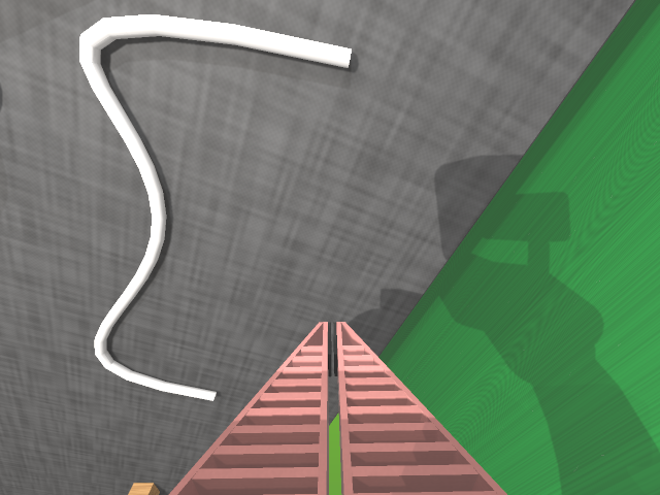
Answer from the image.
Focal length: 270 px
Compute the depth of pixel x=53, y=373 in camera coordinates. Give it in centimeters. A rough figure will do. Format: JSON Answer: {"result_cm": 20}
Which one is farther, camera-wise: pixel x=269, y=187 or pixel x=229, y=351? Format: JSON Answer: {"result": "pixel x=229, y=351"}
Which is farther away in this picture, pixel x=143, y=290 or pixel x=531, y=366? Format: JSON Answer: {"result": "pixel x=531, y=366"}
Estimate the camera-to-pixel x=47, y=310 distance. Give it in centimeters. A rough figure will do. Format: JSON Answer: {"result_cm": 17}
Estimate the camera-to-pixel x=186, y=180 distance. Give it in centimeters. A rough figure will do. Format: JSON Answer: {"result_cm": 13}
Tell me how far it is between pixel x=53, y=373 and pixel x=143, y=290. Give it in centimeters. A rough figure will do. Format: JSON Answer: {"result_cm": 12}
